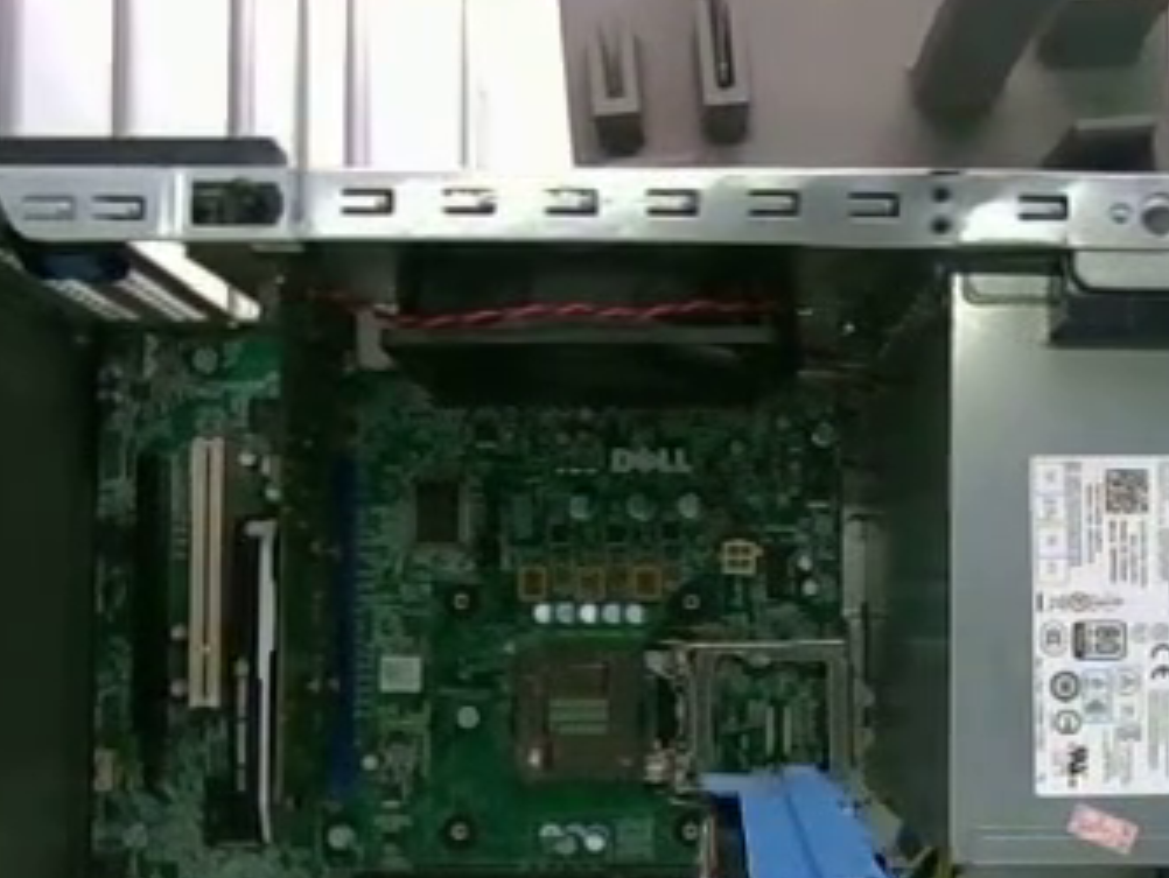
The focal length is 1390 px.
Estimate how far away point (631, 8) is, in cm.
47.1
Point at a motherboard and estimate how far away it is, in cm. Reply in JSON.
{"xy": [432, 652], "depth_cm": 45.3}
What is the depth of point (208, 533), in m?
0.439
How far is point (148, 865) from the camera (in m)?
0.447
